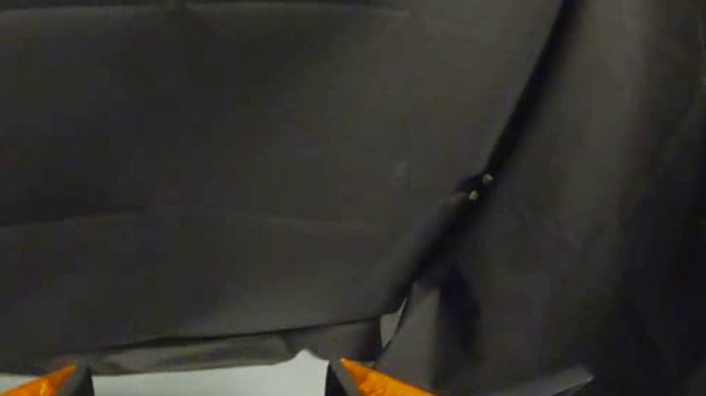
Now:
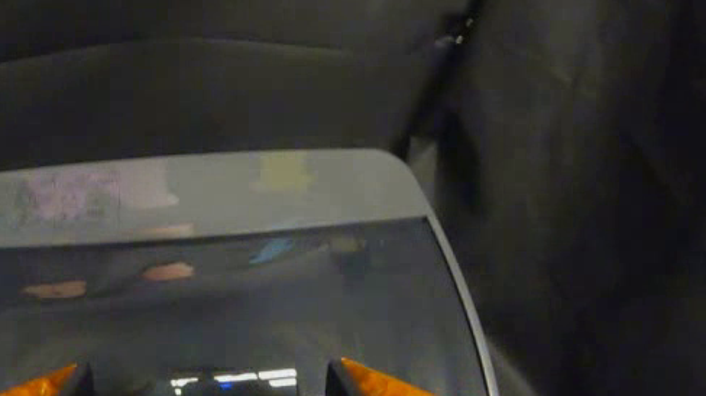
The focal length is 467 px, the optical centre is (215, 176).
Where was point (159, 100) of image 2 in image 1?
[162, 267]
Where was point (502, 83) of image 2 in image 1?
[514, 246]
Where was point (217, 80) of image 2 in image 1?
[223, 249]
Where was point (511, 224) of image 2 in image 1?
[506, 375]
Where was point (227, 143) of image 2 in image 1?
[229, 301]
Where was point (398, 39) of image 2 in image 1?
[412, 201]
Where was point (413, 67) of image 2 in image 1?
[423, 224]
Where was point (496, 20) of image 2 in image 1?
[516, 183]
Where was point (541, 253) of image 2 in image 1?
out of view
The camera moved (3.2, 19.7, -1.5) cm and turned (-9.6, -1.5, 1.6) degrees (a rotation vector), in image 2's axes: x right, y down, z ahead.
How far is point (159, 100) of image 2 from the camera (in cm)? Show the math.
Same point in image 1: (162, 267)
Lens distortion: too large to triangulate
Depth by eye ~ 79.7 cm
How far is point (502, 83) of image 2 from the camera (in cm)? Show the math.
Same point in image 1: (514, 246)
Lens distortion: too large to triangulate
Depth by eye ~ 68.3 cm
